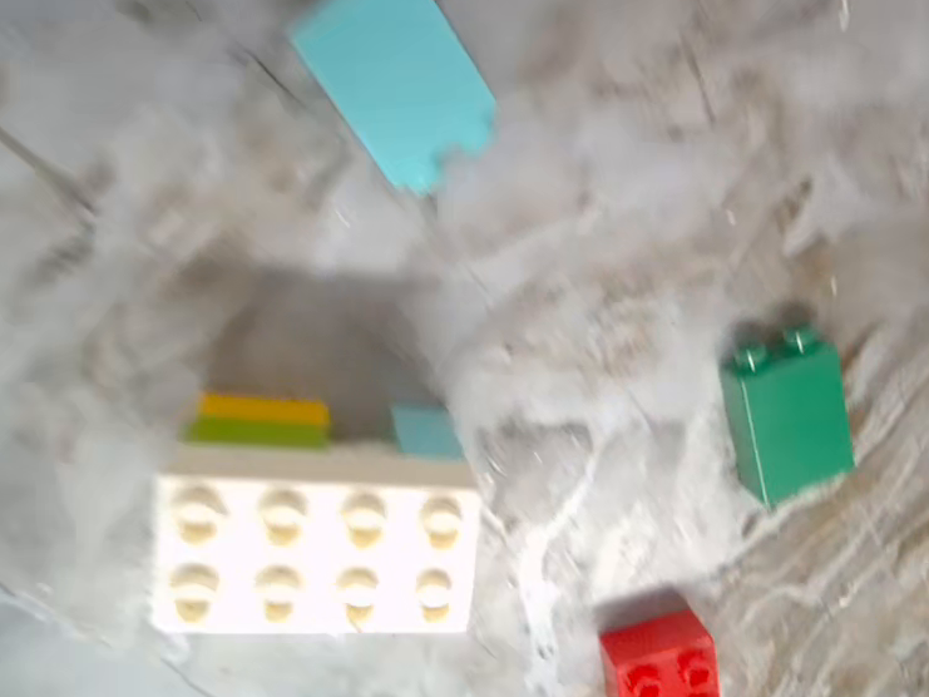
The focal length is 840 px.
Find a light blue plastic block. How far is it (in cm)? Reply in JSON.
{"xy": [375, 40], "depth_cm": 19.1}
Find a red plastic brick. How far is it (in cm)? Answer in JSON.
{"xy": [658, 657], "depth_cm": 25.7}
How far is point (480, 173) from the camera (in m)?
0.22
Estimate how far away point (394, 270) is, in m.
0.22
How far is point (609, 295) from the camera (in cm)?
23.9
